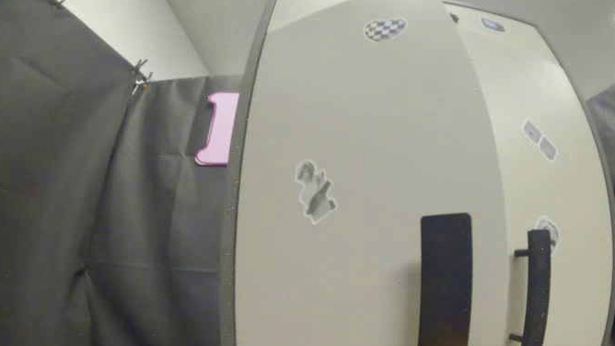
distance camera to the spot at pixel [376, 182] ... 24.2 cm
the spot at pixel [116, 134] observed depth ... 100.2 cm
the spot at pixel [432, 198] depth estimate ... 20.9 cm
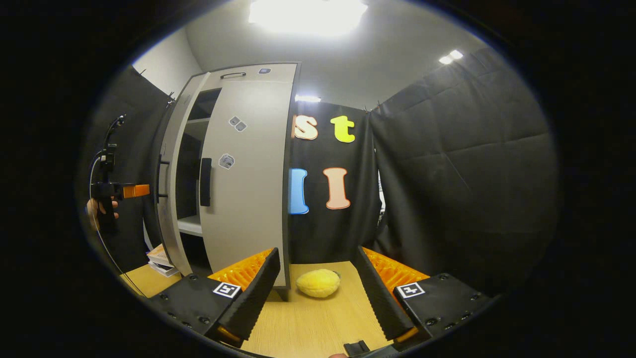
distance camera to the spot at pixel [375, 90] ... 120.4 cm
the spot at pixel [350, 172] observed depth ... 104.4 cm
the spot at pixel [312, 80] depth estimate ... 119.5 cm
